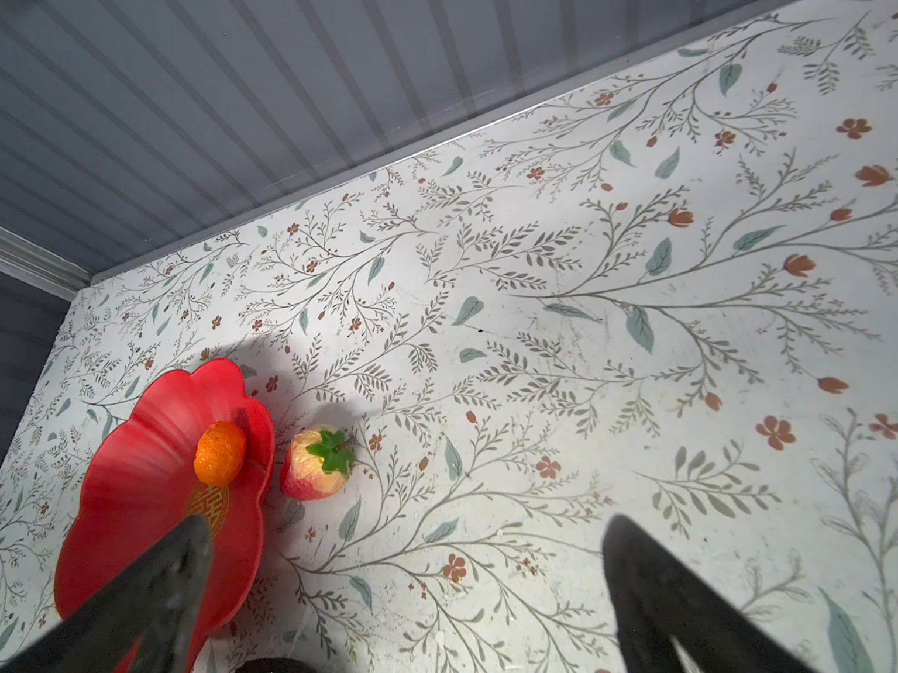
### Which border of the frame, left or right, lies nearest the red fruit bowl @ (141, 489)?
left

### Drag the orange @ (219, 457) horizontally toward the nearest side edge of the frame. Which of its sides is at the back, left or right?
right

